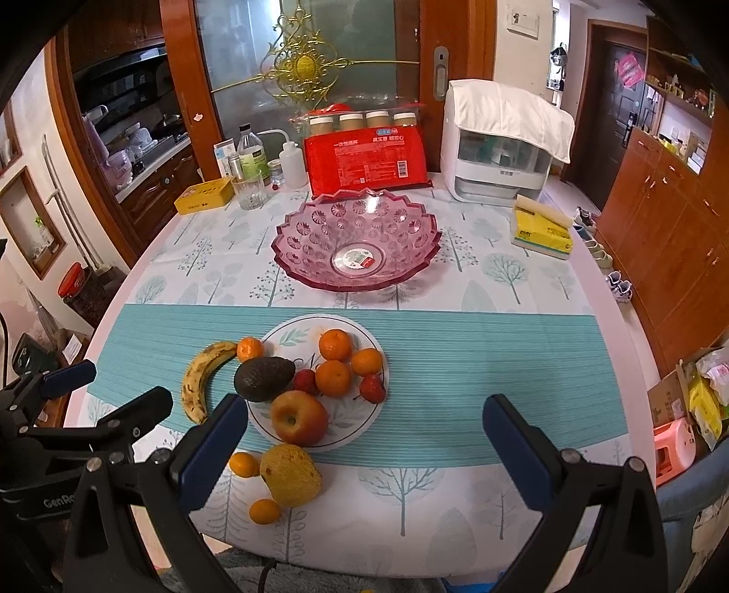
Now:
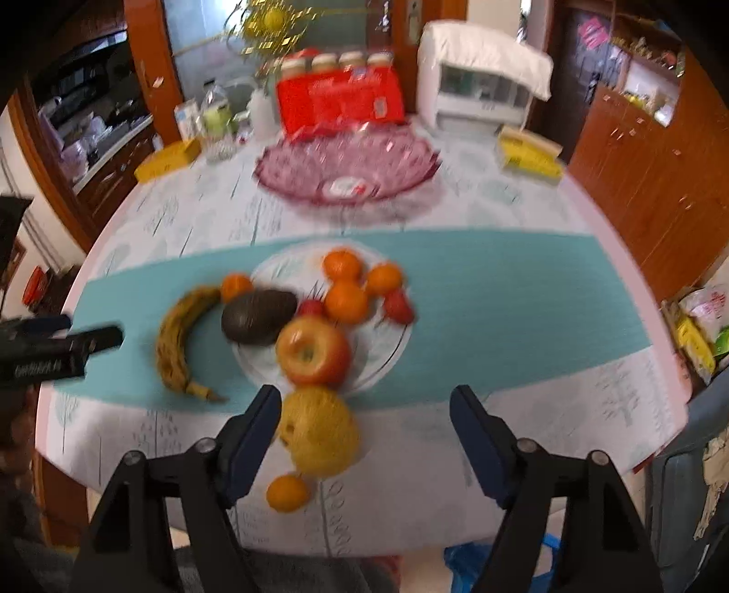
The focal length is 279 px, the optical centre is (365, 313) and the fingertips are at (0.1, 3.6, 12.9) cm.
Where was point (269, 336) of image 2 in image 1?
[268, 396]
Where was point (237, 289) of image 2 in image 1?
[249, 353]
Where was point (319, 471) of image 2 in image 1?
[286, 502]
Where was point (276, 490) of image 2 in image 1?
[256, 508]
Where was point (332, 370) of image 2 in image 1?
[307, 433]
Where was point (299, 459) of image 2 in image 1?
[274, 491]
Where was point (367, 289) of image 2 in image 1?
[351, 369]
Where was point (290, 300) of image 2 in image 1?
[289, 369]
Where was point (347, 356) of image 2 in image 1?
[324, 422]
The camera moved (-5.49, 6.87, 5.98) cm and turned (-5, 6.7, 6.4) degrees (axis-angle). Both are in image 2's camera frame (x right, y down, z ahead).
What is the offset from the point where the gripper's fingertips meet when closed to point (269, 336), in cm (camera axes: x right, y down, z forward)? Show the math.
In image 1: (268, 396)
Lens distortion: too large to triangulate
Depth by eye ≈ 25.5 cm
Right of the camera ≈ -9.2 cm
Down from the camera ≈ 2.2 cm
Offset = (right, down, depth) − fingertips = (-9.2, 2.2, 25.5) − (0.1, 3.6, 12.9) = (-9.3, -1.4, 12.6) cm
Between the fingers? no
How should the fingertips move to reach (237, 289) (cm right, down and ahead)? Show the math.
In image 1: (249, 353)
Lens distortion: too large to triangulate
Depth by eye ≈ 27.9 cm
Right of the camera ≈ -13.9 cm
Down from the camera ≈ -2.6 cm
Offset = (right, down, depth) − fingertips = (-13.9, -2.6, 27.9) − (0.1, 3.6, 12.9) = (-14.0, -6.2, 15.0) cm
Between the fingers? no
